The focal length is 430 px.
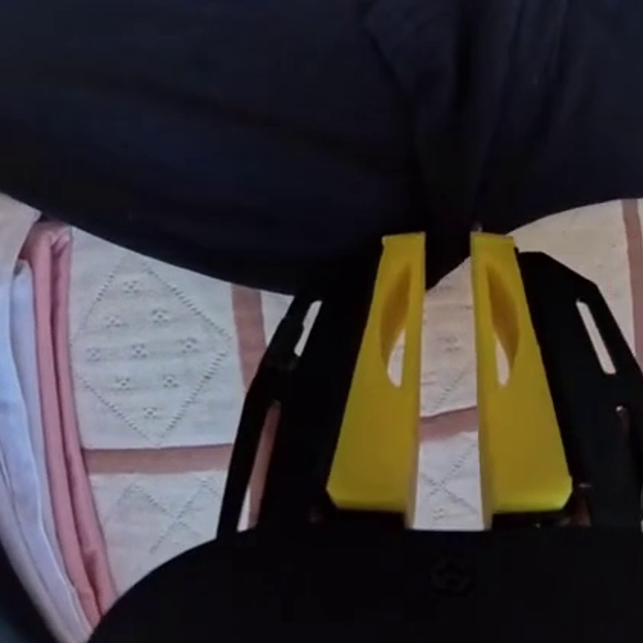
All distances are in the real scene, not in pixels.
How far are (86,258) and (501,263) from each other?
0.545 feet

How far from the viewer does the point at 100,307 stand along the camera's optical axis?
177mm

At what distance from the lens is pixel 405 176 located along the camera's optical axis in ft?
0.548

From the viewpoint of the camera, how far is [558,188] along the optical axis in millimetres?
165

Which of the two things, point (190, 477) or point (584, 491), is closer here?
point (584, 491)

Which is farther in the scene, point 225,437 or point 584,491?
point 225,437

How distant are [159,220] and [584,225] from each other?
0.618 ft

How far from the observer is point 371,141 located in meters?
0.163

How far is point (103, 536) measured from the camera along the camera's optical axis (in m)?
0.191

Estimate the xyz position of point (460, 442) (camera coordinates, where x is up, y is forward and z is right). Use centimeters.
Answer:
(-5.5, 18.2, 5.9)

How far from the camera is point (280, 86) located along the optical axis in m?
0.159

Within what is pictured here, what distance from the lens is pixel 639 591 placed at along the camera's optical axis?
1.61 inches

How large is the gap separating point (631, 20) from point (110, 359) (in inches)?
12.36

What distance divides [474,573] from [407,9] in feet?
0.659

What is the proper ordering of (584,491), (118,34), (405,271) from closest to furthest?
(584,491) < (405,271) < (118,34)

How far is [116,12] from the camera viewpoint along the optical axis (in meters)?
0.152

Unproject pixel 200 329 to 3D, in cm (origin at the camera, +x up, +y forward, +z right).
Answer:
(-0.4, 17.7, -5.0)

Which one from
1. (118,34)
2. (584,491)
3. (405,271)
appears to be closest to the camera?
(584,491)

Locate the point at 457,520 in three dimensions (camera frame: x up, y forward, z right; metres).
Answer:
(-0.096, 0.187, 0.059)

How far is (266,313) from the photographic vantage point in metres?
0.176

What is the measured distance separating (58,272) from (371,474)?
0.539 feet

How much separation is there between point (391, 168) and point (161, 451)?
0.156 meters

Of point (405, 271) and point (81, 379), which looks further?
point (81, 379)
